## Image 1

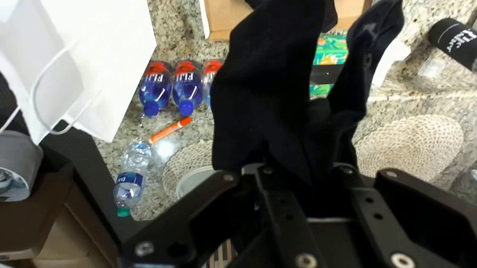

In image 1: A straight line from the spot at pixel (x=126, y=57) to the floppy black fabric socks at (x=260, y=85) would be 42.4 cm long.
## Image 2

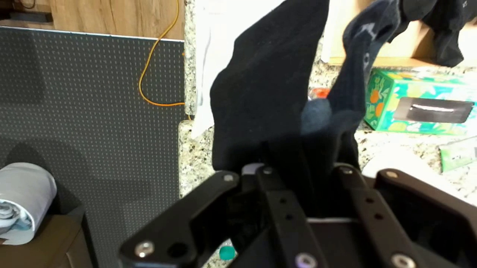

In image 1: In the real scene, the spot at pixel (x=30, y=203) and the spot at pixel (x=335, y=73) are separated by 214.2 cm, point to point.
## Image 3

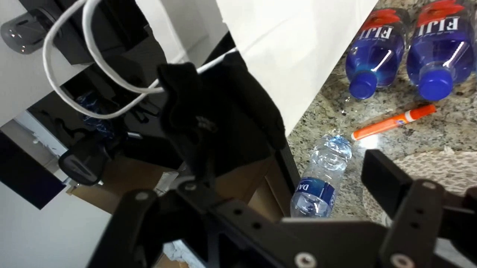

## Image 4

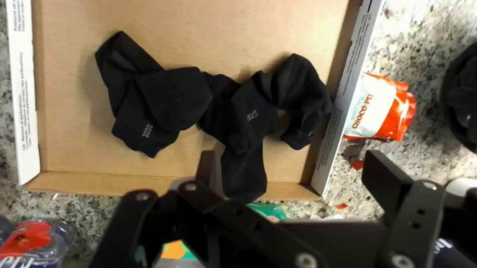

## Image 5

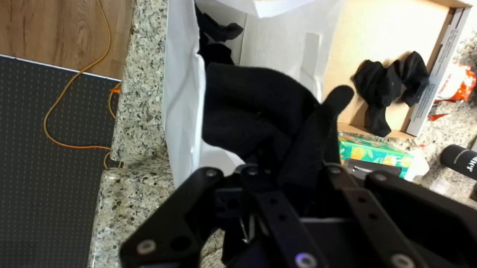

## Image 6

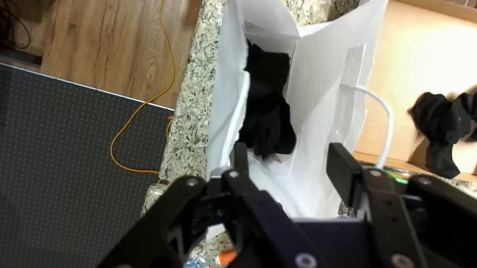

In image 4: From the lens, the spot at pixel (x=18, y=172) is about 31.3 cm away.
